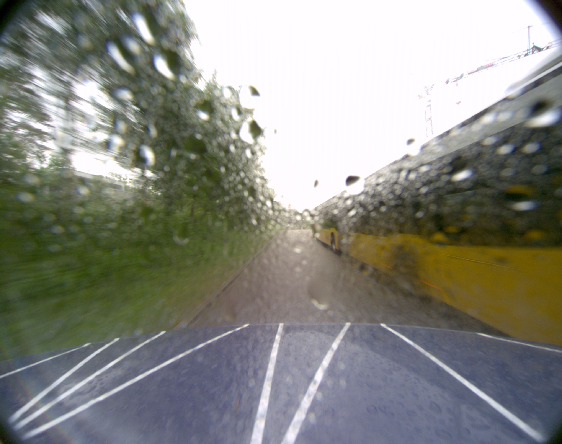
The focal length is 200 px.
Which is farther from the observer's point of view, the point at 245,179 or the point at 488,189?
the point at 245,179

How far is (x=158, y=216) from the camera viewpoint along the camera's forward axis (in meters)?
9.60

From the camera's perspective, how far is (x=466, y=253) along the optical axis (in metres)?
2.46

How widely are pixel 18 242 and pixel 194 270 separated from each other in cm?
411

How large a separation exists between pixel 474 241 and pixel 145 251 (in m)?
8.83

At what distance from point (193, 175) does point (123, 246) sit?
113 inches

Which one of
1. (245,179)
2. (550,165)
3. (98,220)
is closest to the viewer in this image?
(550,165)

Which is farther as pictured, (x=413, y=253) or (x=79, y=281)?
(x=79, y=281)

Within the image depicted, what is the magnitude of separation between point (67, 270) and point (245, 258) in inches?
211

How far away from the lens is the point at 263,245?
13388mm

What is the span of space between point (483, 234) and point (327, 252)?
8.25 m

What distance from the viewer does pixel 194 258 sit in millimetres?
6981

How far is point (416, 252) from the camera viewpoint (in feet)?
10.9

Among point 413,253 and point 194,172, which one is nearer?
point 413,253

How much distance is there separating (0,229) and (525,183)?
9272 mm

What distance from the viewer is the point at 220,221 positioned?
70.5 ft

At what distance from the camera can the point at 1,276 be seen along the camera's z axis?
11.5 ft

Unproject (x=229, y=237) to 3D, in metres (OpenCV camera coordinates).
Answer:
(-3.76, 0.92, 14.04)

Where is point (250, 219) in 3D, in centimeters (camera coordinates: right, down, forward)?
(-330, -53, 2094)

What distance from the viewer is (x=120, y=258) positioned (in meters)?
4.84

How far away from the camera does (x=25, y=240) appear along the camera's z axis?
16.3ft

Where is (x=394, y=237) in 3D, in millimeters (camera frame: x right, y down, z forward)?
(2408, 279, 4246)

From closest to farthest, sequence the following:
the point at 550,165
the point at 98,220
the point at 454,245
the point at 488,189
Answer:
the point at 454,245
the point at 550,165
the point at 488,189
the point at 98,220
